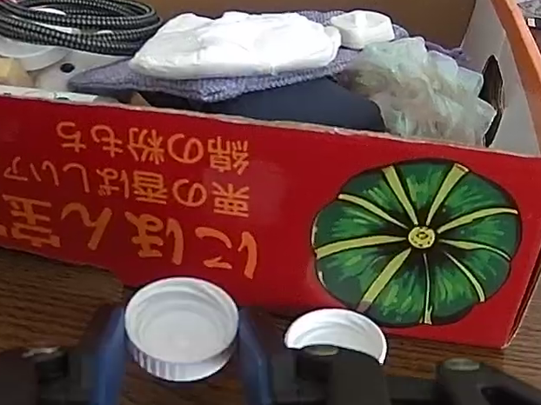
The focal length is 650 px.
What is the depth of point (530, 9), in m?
0.470
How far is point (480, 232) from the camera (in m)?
0.163
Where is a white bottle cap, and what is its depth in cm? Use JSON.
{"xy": [182, 323], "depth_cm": 14.2}
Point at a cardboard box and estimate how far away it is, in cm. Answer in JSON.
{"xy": [429, 237], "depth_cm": 16.9}
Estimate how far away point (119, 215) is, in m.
0.202
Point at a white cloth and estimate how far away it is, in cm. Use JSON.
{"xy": [191, 45], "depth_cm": 22.1}
